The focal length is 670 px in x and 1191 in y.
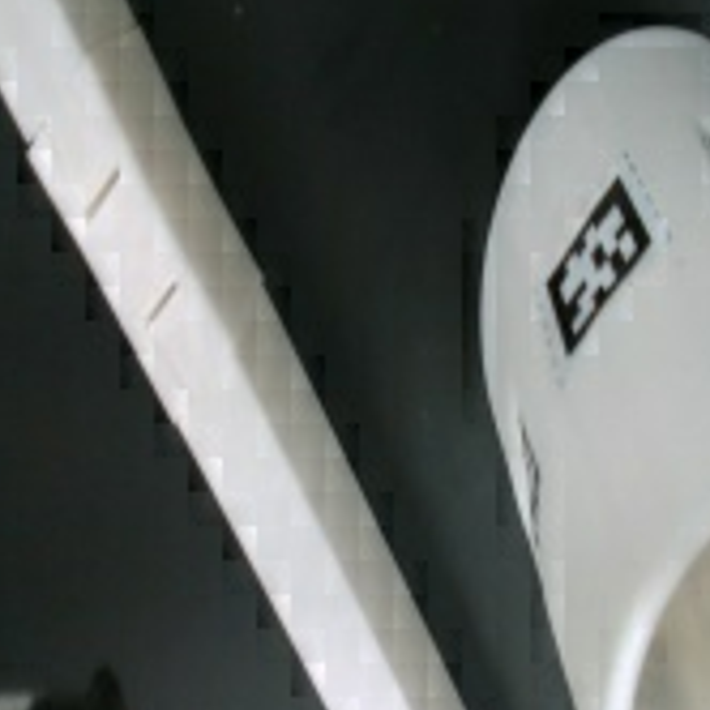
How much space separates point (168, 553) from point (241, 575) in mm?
24

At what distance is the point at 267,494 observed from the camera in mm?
182

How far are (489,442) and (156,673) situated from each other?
12.5 cm

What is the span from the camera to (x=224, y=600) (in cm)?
22.9

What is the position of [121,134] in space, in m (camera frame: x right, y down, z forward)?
(-0.055, -0.029, 0.166)

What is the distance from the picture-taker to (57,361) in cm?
21.7

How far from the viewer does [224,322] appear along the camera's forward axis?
0.576 feet

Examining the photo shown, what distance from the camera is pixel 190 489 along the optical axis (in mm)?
221

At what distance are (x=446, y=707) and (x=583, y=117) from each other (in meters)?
0.112

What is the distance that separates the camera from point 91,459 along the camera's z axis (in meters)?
0.223

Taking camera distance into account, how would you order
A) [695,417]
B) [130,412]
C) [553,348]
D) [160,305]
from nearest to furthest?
[695,417] → [553,348] → [160,305] → [130,412]

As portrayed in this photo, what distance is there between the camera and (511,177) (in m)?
0.181

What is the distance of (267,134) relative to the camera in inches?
7.57

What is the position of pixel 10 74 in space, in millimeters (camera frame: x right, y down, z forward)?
(-80, -37, 165)

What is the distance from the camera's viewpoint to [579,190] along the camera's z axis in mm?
151

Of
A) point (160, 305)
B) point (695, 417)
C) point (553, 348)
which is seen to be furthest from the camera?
point (160, 305)

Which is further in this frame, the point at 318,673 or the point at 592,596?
the point at 318,673

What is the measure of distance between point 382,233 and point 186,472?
3.09 inches

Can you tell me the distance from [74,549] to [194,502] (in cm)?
4.3

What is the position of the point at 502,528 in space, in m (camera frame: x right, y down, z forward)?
(0.046, 0.031, 0.209)

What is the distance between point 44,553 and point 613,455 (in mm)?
193

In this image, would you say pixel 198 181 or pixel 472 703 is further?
pixel 472 703

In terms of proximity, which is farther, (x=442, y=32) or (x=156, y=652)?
(x=156, y=652)
